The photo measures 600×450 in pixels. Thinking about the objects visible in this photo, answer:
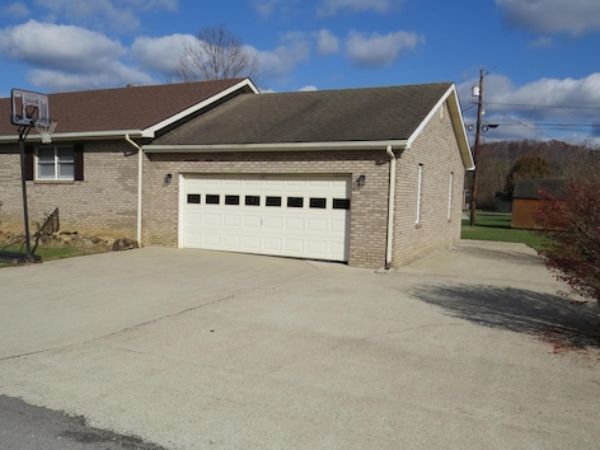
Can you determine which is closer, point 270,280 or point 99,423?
point 99,423

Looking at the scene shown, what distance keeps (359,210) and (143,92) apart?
1124cm

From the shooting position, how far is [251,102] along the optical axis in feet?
63.3

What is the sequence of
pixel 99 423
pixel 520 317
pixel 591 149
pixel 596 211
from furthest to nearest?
1. pixel 591 149
2. pixel 520 317
3. pixel 596 211
4. pixel 99 423

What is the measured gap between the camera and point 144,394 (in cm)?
495

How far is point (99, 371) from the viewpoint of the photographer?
552 cm

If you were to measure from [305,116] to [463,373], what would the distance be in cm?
1131

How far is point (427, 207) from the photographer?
16.8 metres

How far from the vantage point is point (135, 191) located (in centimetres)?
1597

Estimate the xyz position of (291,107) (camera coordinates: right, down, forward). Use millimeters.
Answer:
(-266, -3584, 17505)

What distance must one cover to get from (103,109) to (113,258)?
7.16m

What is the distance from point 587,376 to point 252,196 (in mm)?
10056

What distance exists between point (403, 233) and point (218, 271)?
4.74m

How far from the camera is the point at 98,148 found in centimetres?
1643

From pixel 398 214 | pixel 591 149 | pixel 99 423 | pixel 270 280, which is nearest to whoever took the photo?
pixel 99 423

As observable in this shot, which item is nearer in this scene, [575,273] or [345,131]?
[575,273]

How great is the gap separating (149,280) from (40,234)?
715cm

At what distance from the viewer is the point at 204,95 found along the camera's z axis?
18781 millimetres

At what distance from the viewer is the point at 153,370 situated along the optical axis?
18.4 ft

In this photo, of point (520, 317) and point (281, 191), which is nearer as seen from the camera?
point (520, 317)

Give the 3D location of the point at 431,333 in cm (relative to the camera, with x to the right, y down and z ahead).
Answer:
(173, 143, 754)

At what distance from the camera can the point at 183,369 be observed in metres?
5.70

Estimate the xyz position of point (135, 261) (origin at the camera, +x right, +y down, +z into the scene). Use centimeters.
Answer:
(-394, 86, 1338)
